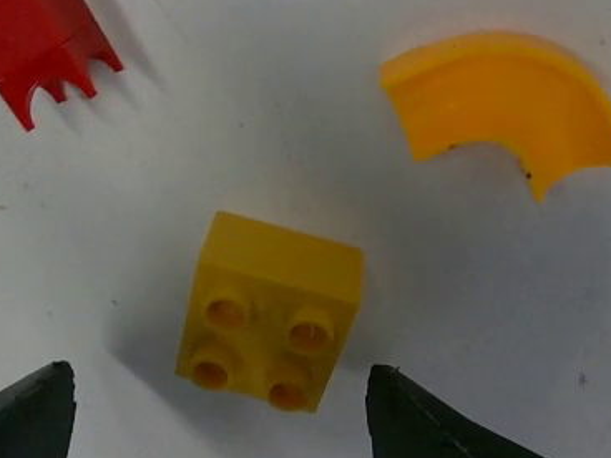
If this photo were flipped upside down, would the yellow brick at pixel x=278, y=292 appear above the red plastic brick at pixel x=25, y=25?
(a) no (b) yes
(b) yes
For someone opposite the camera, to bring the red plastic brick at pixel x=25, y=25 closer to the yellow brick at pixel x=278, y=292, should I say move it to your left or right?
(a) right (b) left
(b) left
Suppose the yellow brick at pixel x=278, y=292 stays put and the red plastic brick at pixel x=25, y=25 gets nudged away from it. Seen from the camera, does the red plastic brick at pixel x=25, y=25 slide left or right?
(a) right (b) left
(b) left
